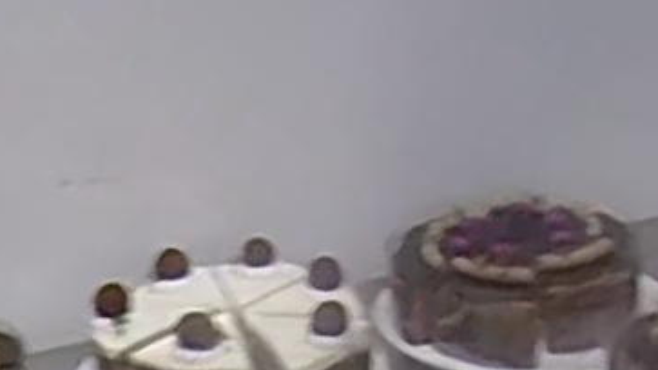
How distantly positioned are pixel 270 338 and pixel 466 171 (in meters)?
0.44

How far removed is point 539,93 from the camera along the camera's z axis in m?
1.03

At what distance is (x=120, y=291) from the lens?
0.81 m

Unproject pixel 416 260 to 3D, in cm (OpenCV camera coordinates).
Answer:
(6.0, 5.2, 84.7)

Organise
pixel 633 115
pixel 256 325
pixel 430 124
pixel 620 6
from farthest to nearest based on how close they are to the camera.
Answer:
pixel 430 124
pixel 633 115
pixel 620 6
pixel 256 325

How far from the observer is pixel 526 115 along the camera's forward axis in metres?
1.06

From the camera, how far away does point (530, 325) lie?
808 mm

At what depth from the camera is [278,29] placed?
109.7 centimetres

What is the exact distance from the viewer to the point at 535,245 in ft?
2.74

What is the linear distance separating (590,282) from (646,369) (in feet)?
0.45

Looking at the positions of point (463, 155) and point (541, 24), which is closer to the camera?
point (541, 24)

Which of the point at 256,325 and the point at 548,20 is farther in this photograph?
the point at 548,20

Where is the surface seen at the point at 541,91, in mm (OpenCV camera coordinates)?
(176, -78, 1021)

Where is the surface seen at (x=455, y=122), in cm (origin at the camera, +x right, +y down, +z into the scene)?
(11.4, -5.7, 110.6)

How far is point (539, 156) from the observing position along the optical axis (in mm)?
1099

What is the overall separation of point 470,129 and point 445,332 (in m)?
0.32

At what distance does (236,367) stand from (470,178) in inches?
18.79

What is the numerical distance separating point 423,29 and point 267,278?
0.977 feet

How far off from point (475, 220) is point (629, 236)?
115 mm

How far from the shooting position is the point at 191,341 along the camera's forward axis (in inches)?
29.36

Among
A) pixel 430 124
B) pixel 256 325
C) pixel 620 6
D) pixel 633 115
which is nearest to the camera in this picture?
pixel 256 325

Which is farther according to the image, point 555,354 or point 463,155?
point 463,155

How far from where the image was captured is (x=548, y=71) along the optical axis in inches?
39.18
